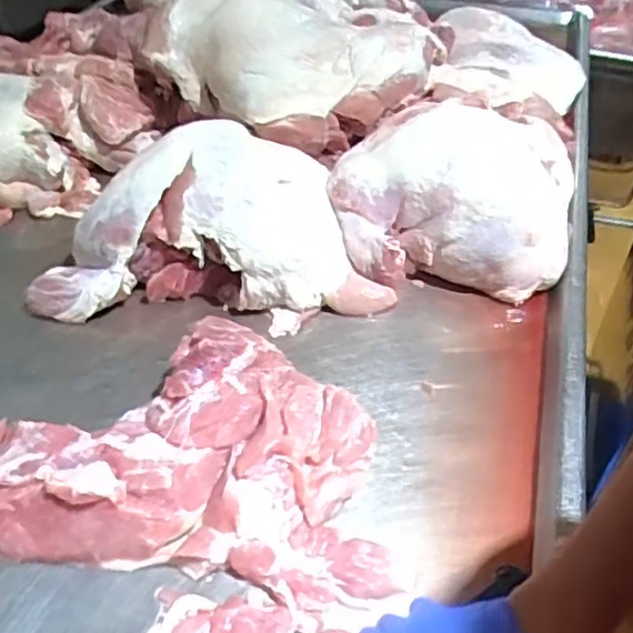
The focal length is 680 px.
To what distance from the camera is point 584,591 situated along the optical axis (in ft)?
1.367

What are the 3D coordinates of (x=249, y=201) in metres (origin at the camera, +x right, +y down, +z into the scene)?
(-0.082, -0.141, 0.829)

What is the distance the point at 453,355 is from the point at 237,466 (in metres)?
0.312

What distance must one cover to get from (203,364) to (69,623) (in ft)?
0.812

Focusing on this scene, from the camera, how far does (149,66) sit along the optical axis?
1057 mm

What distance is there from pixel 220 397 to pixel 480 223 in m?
0.400

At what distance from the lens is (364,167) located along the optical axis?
870 millimetres

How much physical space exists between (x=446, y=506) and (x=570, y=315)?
312 millimetres

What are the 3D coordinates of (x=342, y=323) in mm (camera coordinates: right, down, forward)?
(32, 9, 841)

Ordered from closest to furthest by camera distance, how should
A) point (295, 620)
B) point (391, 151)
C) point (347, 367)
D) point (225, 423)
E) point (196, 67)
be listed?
point (295, 620)
point (225, 423)
point (347, 367)
point (391, 151)
point (196, 67)

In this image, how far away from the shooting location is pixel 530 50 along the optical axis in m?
1.287

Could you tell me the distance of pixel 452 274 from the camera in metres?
0.877

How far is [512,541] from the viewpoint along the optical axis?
617 mm

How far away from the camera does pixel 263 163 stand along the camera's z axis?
2.859ft

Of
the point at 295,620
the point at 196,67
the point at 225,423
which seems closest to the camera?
the point at 295,620

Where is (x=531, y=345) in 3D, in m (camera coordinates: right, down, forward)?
(0.265, 0.036, 0.834)

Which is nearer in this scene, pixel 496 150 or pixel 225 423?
pixel 225 423

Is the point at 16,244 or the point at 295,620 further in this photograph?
the point at 16,244

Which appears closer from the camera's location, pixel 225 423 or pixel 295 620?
pixel 295 620

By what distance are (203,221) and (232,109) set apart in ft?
0.796

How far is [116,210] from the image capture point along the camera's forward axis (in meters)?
0.815

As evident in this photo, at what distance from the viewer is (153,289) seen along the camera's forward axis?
85.0 centimetres

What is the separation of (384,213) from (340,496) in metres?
0.373
